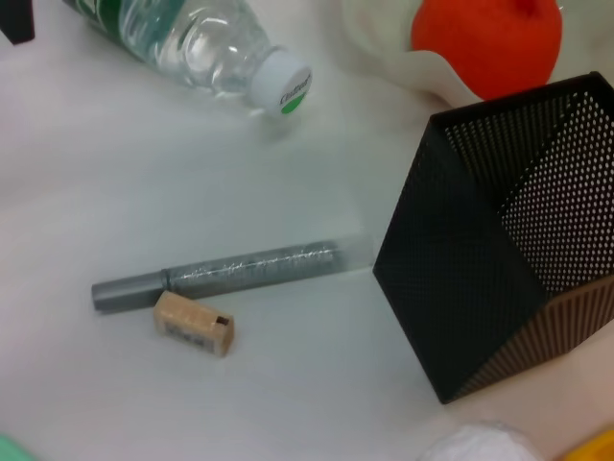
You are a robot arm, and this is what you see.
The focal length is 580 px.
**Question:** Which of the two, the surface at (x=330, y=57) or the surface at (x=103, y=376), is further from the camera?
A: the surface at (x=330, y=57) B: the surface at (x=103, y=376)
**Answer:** A

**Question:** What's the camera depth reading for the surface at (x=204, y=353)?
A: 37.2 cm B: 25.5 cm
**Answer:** B

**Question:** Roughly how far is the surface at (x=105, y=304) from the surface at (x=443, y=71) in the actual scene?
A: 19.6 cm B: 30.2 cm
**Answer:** A

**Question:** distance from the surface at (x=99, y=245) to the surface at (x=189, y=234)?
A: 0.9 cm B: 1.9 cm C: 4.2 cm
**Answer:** C

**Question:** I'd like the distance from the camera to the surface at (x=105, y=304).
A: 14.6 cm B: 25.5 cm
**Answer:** B

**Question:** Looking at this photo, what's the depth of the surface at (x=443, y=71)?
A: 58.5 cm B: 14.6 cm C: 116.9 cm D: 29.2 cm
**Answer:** D

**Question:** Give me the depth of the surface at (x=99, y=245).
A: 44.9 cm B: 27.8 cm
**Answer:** B

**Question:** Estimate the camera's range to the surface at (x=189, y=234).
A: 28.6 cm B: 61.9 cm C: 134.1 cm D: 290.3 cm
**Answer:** A

